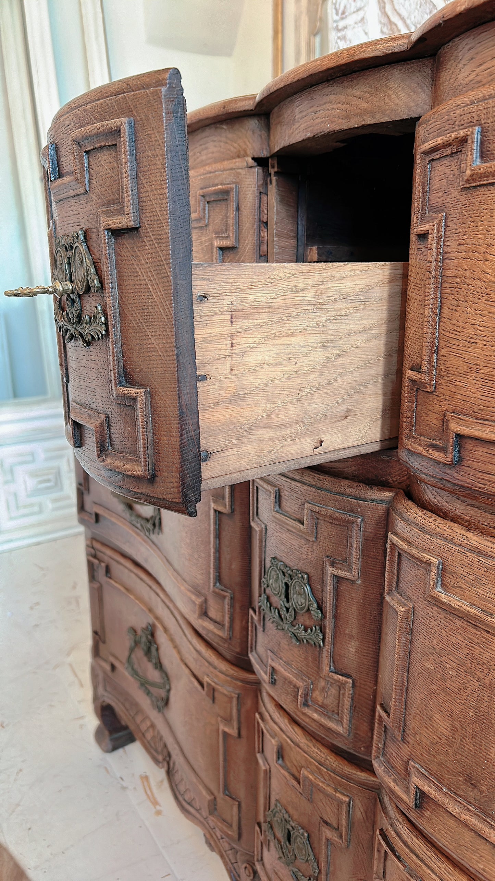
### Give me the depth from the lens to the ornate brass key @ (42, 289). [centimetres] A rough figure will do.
55 cm

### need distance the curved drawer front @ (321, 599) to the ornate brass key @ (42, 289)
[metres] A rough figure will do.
0.36 m

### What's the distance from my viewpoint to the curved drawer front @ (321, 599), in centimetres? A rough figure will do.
69 cm

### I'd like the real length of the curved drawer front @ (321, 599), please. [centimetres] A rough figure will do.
25 cm

